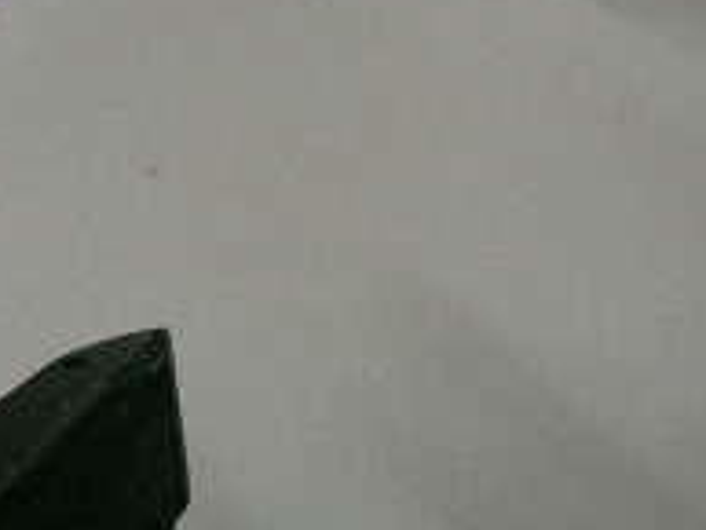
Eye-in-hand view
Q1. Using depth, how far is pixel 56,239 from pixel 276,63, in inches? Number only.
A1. 2.4

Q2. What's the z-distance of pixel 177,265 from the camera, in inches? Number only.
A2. 6.6

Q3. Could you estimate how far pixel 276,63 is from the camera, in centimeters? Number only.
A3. 18.8

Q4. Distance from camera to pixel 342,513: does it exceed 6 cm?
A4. Yes

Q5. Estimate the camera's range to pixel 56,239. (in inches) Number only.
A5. 7.1

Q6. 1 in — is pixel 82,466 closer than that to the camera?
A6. No

